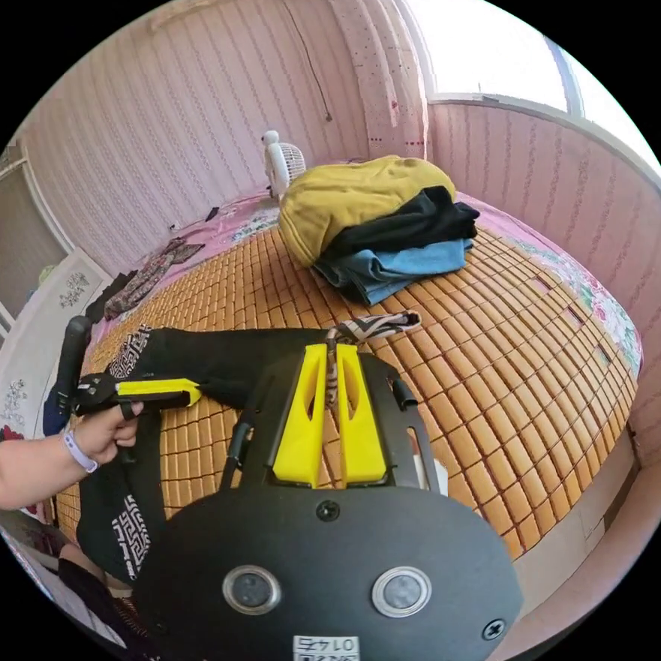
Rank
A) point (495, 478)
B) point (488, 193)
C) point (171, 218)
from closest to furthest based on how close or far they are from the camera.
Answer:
point (495, 478) < point (488, 193) < point (171, 218)

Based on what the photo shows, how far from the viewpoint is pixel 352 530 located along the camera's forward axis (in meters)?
0.04

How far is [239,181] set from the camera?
1214 millimetres

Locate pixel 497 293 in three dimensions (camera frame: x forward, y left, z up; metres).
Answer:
(0.244, -0.237, 0.056)

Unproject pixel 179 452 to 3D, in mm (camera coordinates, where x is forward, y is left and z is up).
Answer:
(209, 204, -160)

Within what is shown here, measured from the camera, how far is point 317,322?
0.950 ft

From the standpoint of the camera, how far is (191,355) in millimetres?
305

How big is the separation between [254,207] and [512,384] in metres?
1.04

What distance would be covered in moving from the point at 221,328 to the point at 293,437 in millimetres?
332

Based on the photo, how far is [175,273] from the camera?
62.2 cm

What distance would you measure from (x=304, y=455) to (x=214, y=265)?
24.06 inches

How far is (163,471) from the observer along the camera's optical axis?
0.19 meters

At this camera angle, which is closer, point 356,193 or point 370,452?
point 370,452

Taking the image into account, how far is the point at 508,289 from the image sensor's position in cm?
24.4

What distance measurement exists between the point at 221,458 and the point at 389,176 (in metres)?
0.47

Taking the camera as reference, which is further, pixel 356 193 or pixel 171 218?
pixel 171 218

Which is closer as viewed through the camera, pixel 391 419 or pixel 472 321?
pixel 391 419

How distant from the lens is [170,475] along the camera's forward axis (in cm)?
19.0

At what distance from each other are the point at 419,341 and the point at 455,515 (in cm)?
20.8

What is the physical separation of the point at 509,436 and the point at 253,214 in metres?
0.97

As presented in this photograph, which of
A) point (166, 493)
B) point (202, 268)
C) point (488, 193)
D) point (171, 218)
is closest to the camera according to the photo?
point (166, 493)

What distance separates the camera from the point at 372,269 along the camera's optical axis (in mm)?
243

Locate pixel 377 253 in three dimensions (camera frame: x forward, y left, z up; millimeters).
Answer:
(260, -60, 99)
